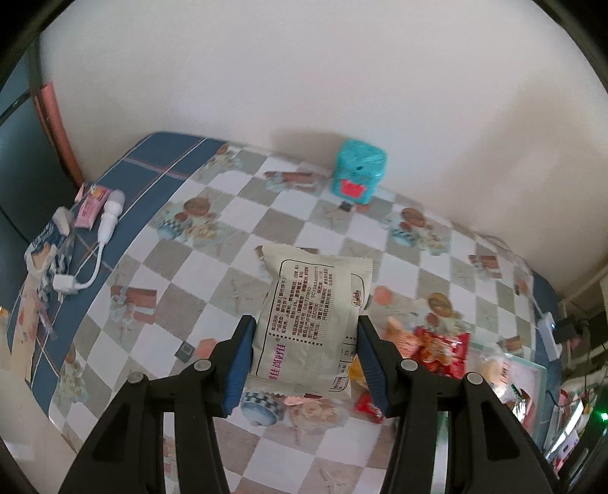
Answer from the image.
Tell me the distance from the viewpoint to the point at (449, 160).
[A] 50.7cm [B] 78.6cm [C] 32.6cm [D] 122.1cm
C

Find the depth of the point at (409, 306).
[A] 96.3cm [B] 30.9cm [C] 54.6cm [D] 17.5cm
B

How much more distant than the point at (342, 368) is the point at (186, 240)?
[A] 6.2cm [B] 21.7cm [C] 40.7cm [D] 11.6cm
B

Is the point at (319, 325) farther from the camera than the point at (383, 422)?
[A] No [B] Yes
A

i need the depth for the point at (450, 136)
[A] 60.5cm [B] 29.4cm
B

